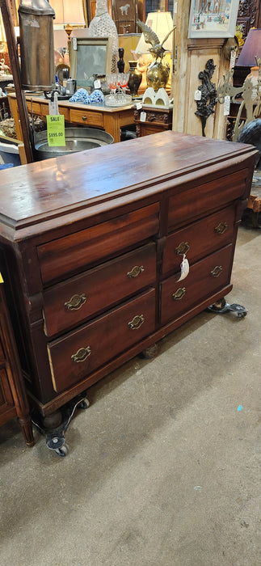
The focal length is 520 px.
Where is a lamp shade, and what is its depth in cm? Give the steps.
Pixel: (159, 29)
Edges: (144, 52), (169, 12)
Size in pixels = √((169 − 144)² + (52 − 12)²) = 47 px
True size ≈ 36.8 cm
Distance = focal length × true size / size in pixels = 520 × 36.8 / 47 = 407.1 cm
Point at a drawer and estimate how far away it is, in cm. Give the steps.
Pixel: (95, 243)
Edges: (40, 268), (157, 216)
Size in pixels = √((157 − 40)² + (268 − 216)²) = 128 px
True size ≈ 47.9 cm
Distance = focal length × true size / size in pixels = 520 × 47.9 / 128 = 194.6 cm
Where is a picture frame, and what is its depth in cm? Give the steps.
Pixel: (90, 58)
Edges: (77, 87), (103, 37)
Size in pixels = √((103 − 77)² + (87 − 37)²) = 56 px
True size ≈ 46.3 cm
Distance = focal length × true size / size in pixels = 520 × 46.3 / 56 = 429.9 cm
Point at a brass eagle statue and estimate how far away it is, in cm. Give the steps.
Pixel: (153, 40)
Edges: (140, 19), (163, 56)
Size in pixels = √((163 − 140)² + (56 − 19)²) = 44 px
True size ≈ 29.4 cm
Distance = focal length × true size / size in pixels = 520 × 29.4 / 44 = 347.5 cm
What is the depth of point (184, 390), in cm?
232.8
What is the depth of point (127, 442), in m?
2.145
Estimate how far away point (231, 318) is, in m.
2.697
